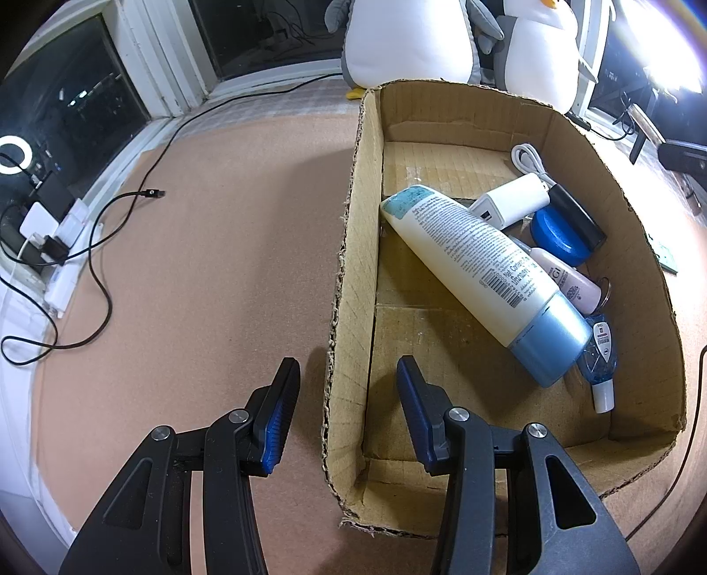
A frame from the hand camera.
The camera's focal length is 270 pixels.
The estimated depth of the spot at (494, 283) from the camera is 113 millimeters.
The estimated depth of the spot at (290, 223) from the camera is 188 millimeters.
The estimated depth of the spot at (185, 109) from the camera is 369 millimeters.
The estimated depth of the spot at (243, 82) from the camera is 364 millimeters.
